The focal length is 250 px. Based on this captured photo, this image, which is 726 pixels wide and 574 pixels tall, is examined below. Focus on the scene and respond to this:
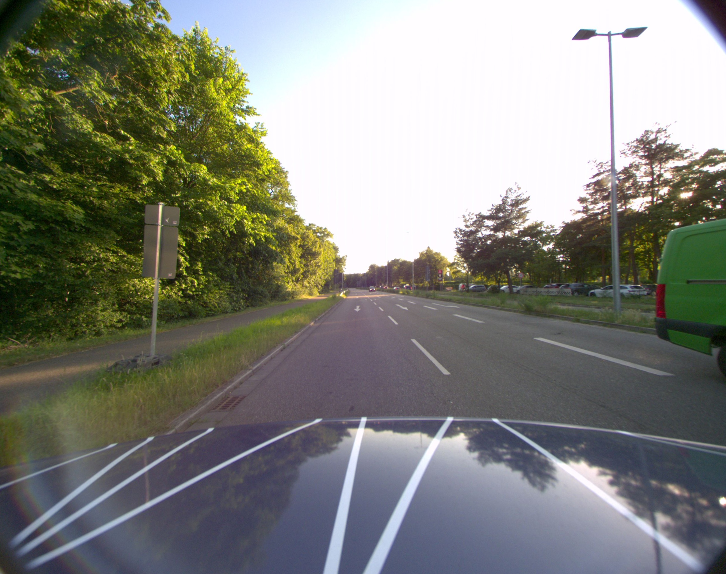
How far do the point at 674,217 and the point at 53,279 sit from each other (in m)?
47.5

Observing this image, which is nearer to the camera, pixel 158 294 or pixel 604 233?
pixel 158 294

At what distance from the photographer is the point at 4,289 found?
579cm

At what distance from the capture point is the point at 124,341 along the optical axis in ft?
23.8

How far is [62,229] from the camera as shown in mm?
6465

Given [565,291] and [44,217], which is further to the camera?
[565,291]

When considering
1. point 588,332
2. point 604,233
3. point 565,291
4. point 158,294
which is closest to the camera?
point 588,332

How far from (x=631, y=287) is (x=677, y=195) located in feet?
126

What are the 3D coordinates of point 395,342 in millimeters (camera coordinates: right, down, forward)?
(917, 1565, 7641)

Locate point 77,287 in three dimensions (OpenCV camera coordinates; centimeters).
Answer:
(-780, -8, 693)

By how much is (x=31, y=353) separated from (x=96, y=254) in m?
3.00

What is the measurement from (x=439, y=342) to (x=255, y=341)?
17.5 ft

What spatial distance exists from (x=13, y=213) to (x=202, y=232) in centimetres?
479

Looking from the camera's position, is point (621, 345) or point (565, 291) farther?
point (565, 291)

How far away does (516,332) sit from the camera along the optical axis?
8.42 metres

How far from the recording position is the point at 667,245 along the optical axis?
4238 millimetres

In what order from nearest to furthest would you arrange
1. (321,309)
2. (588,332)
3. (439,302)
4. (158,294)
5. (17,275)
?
(17,275) → (588,332) → (158,294) → (321,309) → (439,302)

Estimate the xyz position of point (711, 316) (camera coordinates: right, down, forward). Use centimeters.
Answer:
(494, 38, 363)

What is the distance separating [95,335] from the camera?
7.54m

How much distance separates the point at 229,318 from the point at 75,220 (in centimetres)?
709

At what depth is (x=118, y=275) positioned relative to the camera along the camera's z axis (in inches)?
327

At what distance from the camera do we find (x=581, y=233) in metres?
44.0

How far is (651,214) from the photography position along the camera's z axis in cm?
3015
